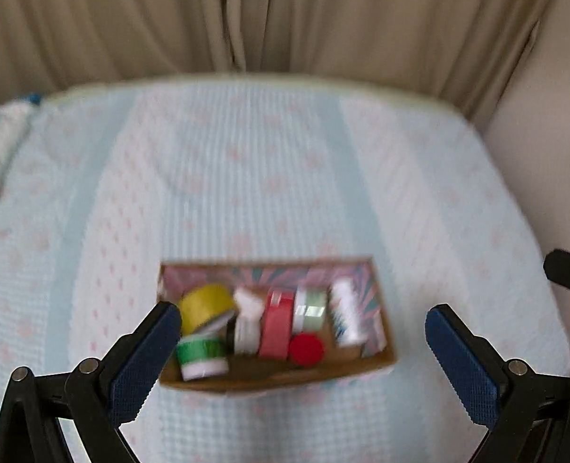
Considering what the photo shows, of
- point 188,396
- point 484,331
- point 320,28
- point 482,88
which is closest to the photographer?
point 188,396

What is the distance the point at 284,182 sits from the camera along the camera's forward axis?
24.66 inches

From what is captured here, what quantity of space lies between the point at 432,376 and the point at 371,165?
0.508 m

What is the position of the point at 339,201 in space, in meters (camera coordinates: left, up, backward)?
(-0.118, 0.065, -0.617)

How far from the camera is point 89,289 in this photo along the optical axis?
43.5 cm

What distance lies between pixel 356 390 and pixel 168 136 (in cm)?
69.1

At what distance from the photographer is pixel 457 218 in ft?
2.093

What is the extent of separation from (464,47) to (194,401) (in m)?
1.208

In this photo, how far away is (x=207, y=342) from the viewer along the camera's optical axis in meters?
0.366

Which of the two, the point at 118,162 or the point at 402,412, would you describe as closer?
the point at 402,412

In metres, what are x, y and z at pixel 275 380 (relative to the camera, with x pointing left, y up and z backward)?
(0.015, -0.190, -0.336)

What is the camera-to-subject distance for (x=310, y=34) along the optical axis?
71.7 centimetres

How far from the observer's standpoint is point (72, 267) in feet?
1.474

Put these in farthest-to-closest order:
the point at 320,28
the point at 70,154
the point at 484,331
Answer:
the point at 320,28
the point at 70,154
the point at 484,331

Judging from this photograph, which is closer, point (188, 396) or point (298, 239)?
point (188, 396)

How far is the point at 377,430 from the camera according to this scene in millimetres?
365

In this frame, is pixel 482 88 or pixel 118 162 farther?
pixel 482 88

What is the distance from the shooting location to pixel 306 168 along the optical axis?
2.161 ft

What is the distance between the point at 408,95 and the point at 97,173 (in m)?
1.035

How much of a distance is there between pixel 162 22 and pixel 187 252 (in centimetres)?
66.3

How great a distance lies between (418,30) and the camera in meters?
0.643

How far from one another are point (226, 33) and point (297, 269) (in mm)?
703

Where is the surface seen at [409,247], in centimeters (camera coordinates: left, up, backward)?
(-26.4, -3.5, -57.6)
